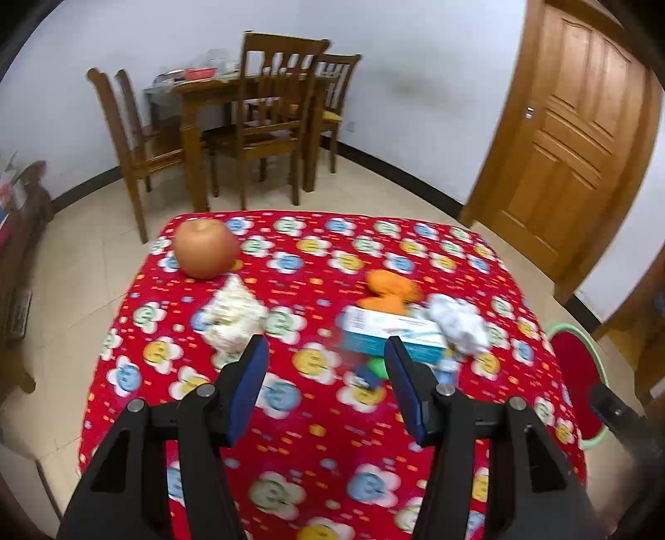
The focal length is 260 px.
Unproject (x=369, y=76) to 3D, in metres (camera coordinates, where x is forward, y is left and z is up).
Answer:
(1.504, -0.304, 1.514)

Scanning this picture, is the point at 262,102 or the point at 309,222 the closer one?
the point at 309,222

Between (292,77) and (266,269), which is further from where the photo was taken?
(292,77)

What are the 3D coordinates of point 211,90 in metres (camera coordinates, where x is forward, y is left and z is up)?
(0.724, 0.461, 0.719)

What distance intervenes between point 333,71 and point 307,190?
0.906 metres

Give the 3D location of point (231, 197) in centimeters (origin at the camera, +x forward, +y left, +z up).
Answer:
(141.8, 59.3, 47.1)

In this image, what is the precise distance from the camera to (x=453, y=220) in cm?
160.2

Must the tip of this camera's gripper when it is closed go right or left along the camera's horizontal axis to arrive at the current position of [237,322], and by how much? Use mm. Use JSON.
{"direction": "left", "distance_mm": 74}

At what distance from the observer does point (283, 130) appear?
44.64 inches

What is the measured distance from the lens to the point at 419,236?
0.383 m

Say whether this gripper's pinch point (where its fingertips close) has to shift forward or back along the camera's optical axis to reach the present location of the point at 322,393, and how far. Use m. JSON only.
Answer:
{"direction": "forward", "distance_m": 0.068}

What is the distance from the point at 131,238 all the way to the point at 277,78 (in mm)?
1107

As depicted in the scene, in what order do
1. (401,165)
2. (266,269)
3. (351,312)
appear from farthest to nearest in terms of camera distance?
(401,165)
(266,269)
(351,312)

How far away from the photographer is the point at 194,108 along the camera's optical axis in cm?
74.3

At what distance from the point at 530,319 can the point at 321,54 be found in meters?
1.207

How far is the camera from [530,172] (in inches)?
47.12

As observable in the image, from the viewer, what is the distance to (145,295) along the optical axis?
23.6cm

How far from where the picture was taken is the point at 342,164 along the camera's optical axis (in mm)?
1962

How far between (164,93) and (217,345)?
63.98 inches

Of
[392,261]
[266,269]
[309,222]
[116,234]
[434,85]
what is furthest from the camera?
[434,85]

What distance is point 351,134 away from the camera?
1.922 meters

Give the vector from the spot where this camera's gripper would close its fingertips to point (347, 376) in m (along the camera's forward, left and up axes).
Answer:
(0.082, -0.016, -0.055)

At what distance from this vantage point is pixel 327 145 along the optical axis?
6.933 feet

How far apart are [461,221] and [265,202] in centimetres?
129.6

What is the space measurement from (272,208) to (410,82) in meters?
1.291

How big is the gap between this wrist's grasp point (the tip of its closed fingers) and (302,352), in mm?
103

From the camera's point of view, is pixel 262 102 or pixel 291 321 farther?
pixel 262 102
